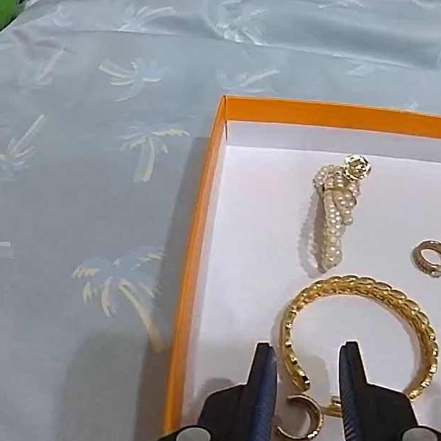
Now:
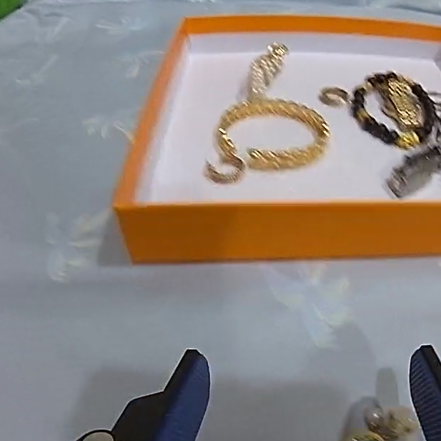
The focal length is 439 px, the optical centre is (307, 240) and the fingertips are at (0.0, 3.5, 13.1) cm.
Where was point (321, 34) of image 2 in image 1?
[406, 136]
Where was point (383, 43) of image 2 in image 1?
out of view
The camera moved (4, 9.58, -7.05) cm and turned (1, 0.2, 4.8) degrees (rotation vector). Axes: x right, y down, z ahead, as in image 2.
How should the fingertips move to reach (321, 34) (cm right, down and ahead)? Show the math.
Same point in image 1: (406, 136)
Lens distortion: too large to triangulate
Depth ≈ 30.1 cm
Right of the camera ≈ 1.1 cm
Down from the camera ≈ -15.3 cm
Offset = (right, down, depth) - fingertips = (1.1, -15.3, 30.1) - (0.0, 3.5, 13.1) = (1.1, -18.8, 17.0) cm
If I closed now, would that point be between the fingertips? no
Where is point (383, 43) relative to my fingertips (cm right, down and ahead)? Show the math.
Same point in image 1: out of view, so can't triangulate
Depth ≈ 30.9 cm
Right of the camera ≈ 5.8 cm
Down from the camera ≈ -15.1 cm
Offset = (right, down, depth) - fingertips = (5.8, -15.1, 30.9) - (0.0, 3.5, 13.1) = (5.8, -18.6, 17.8) cm
If I closed now, would that point be between the fingertips? no
